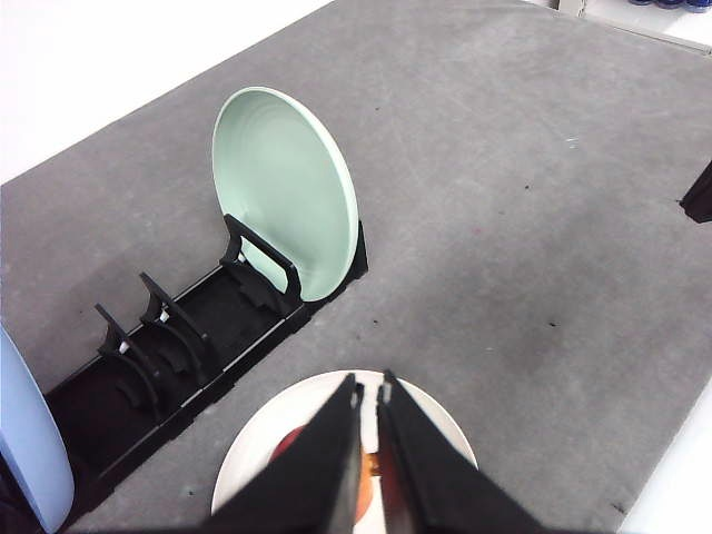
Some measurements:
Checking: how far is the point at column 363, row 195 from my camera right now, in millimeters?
The point at column 363, row 195 has a depth from the camera of 611mm.

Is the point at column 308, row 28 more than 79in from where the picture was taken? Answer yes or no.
no

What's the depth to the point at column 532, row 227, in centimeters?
Relative to the camera, the point at column 532, row 227 sits at a depth of 55.7cm.

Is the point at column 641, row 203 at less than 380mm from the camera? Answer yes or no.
no

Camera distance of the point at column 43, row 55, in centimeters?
Relative to the camera, the point at column 43, row 55 sits at a depth of 64.0cm.

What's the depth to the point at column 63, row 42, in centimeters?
From where the picture was taken, the point at column 63, row 42 is about 64.9cm away.

